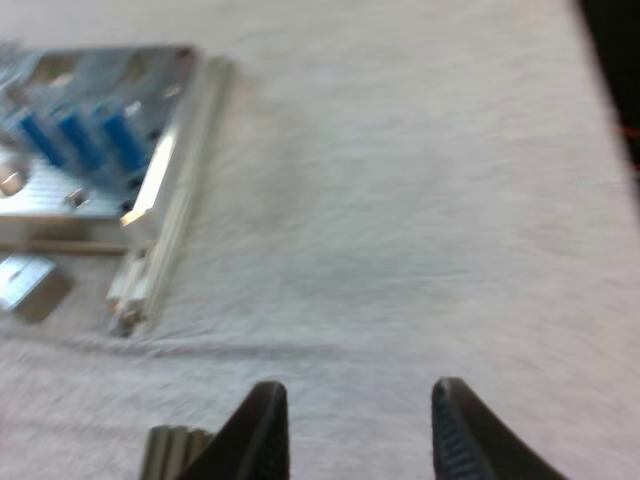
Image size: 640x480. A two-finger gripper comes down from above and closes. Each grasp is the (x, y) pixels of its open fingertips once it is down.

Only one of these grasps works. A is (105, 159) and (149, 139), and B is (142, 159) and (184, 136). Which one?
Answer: A

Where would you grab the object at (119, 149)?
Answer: [[102, 154], [147, 137]]

